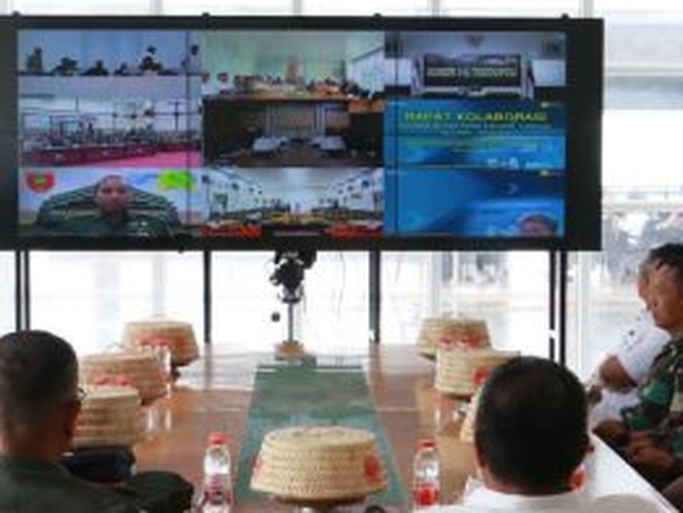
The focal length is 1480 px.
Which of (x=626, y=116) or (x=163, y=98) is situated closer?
(x=163, y=98)

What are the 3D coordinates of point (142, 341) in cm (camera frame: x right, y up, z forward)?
(-68, -29, 508)

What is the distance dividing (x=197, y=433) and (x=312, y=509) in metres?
0.99

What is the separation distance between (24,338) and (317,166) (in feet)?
15.6

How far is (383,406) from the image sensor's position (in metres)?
4.36

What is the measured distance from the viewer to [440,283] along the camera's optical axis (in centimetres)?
961

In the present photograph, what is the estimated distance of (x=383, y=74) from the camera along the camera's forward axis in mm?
7240

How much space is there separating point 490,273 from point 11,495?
24.5 feet

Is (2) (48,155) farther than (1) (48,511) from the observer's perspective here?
Yes

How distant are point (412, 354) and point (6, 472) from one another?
11.0 ft

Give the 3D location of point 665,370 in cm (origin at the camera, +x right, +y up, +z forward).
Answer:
(102, -36, 465)

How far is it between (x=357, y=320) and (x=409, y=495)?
6699 mm

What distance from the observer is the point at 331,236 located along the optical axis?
7.20 metres

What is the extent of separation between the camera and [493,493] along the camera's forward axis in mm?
2321

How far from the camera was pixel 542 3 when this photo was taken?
9.50 meters

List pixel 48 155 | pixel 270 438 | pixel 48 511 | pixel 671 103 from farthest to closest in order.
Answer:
pixel 671 103 → pixel 48 155 → pixel 270 438 → pixel 48 511

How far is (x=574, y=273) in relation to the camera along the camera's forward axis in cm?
957

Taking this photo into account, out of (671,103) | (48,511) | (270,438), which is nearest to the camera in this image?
(48,511)

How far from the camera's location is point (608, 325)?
32.0 feet

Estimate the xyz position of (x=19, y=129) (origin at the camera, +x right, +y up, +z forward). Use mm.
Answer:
(-1546, 609, 7115)

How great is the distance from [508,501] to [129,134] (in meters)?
5.12

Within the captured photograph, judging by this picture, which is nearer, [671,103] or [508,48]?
[508,48]

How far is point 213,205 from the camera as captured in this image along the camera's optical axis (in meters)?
7.19
